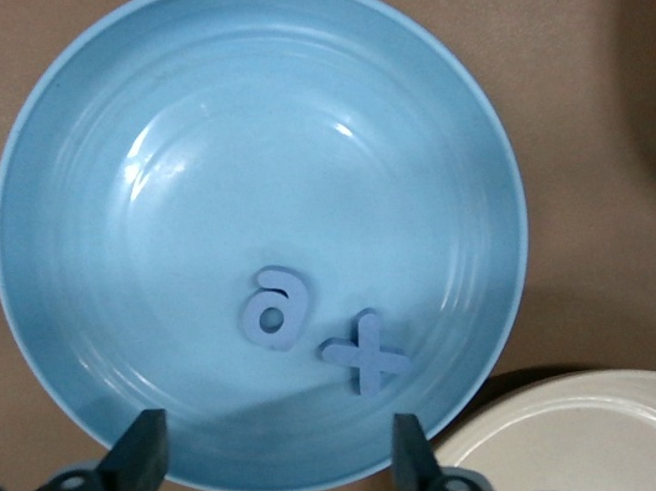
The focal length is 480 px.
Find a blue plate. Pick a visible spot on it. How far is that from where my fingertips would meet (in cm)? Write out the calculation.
Where the fingertips would meet: pixel (279, 443), depth ≈ 16.4 cm
Blue plate: pixel (244, 124), depth ≈ 18.6 cm
Forward = object depth − fingertip depth = 18.6 − 16.4 = 2.2 cm
Right of the fingertips ≈ -1.5 cm
Down from the fingertips ≈ -11.6 cm
Total distance = √(forward² + right² + down²) = √(2.2² + (-1.5)² + (-11.6)²) = 11.9 cm
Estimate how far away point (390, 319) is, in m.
0.21
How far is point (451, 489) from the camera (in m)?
0.11
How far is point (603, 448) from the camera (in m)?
0.22
